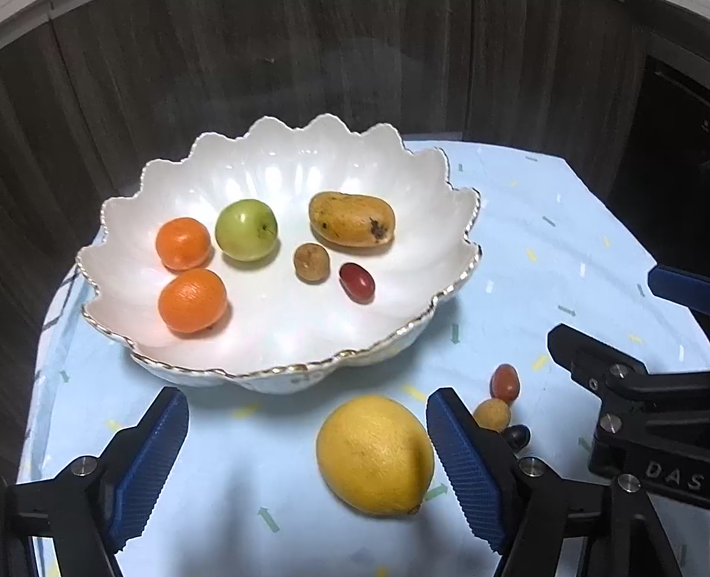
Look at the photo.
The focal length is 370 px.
Operator: Is the separation between the point at column 396, row 484 and the camera under 10 in?
Robot: yep
Operator: distance from camera to the point at column 529, row 441? [inches] A rough figure will do.
Robot: 8
Operator: Tell me the distance from the viewpoint to the point at column 177, row 323. [inches] A rough figure will do.
Robot: 8
